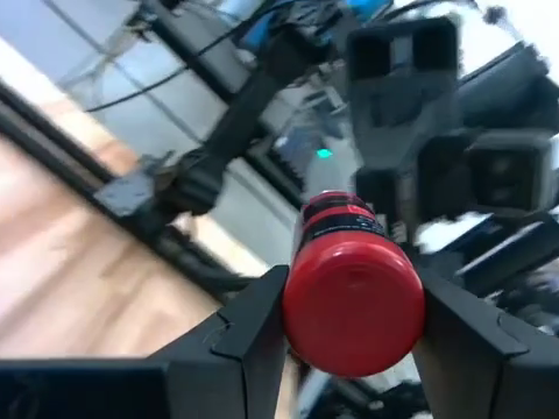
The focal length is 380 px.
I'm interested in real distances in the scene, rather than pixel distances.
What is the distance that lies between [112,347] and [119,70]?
2604 mm

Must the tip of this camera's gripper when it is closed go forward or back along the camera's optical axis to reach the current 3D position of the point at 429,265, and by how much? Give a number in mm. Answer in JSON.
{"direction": "forward", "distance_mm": 100}

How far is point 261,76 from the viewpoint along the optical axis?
537mm

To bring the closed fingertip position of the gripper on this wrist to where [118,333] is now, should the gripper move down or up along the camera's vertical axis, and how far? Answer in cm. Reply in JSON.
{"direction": "down", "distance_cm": 13.6}

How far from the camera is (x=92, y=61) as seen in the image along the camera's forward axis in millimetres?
2596

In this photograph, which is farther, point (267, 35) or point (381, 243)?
point (267, 35)

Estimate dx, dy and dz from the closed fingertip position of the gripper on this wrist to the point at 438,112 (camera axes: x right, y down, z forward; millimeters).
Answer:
(63, -71, 82)

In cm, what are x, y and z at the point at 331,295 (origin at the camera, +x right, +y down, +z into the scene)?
(1.1, 1.9, 8.2)

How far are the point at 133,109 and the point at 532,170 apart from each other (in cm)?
258.7

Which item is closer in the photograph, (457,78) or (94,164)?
(457,78)

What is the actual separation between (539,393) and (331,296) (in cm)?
4.2

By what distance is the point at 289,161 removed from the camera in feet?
3.51

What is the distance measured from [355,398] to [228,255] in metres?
0.37

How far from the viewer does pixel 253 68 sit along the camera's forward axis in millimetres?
545

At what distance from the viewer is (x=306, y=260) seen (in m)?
0.09

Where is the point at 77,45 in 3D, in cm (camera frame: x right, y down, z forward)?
(-131.7, -107.3, 259.1)

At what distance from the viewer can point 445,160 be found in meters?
0.22

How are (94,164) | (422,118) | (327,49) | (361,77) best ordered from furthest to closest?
(94,164), (327,49), (361,77), (422,118)

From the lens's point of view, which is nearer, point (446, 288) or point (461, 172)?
point (446, 288)

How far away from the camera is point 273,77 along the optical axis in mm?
541

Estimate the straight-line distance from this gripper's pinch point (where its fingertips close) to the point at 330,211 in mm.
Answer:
21

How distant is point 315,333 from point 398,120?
5.78 inches

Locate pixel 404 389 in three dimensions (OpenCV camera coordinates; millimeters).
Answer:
(247, 356, 719)

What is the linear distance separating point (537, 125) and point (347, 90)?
150 mm

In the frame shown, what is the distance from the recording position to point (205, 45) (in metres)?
1.01

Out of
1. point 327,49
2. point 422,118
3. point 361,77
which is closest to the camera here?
point 422,118

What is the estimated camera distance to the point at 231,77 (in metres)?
0.99
